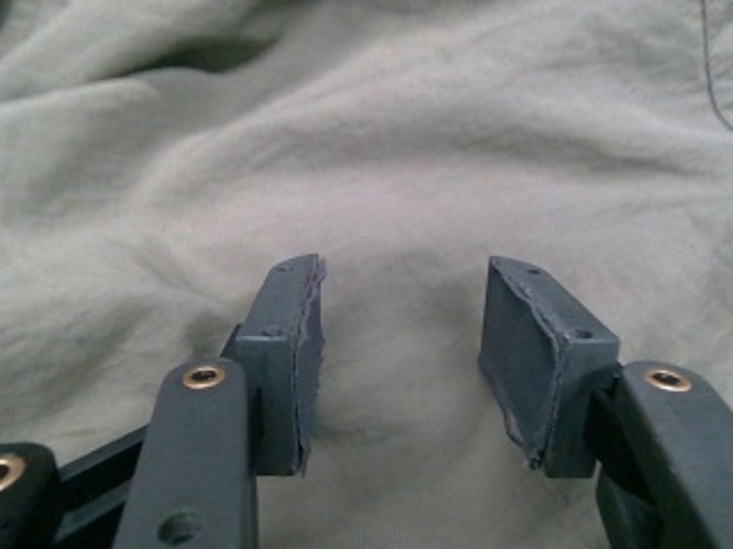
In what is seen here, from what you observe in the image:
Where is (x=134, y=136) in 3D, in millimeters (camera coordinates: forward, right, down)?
(141, -66, -40)

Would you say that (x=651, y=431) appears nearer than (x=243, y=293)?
Yes

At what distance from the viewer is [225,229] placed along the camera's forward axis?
0.456ft

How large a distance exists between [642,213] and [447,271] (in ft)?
0.201

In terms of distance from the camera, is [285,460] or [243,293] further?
[243,293]

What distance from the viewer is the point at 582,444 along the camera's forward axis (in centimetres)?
7.9

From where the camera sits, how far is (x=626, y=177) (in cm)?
15.1

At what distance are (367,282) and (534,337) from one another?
63 millimetres

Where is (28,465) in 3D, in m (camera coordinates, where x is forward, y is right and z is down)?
(0.058, -0.040, 0.023)

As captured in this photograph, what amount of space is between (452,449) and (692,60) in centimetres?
14.4

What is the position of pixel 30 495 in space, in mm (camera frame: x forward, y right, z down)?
(55, -37, 25)

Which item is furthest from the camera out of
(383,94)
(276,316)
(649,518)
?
(383,94)

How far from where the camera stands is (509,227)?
0.143 m

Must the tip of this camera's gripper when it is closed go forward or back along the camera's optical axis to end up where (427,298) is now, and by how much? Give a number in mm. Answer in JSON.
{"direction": "forward", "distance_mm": 31}

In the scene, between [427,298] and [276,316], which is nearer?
[276,316]

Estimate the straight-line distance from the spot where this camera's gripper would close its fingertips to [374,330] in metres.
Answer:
0.030

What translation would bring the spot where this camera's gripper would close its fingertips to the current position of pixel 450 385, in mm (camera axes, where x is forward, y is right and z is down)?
(23, 14, 23)

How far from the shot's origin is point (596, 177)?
0.150m

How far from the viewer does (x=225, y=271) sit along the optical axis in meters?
0.136

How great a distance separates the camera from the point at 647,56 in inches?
6.21

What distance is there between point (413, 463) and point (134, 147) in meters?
0.113

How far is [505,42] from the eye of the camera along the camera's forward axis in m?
0.155

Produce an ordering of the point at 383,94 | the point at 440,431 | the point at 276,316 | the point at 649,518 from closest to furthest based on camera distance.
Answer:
the point at 649,518 → the point at 276,316 → the point at 440,431 → the point at 383,94

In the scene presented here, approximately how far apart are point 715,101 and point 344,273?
132mm

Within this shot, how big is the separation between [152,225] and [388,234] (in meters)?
0.066

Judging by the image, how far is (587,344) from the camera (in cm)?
7.4

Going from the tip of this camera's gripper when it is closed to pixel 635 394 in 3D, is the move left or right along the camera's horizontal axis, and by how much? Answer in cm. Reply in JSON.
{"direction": "right", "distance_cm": 2.8}
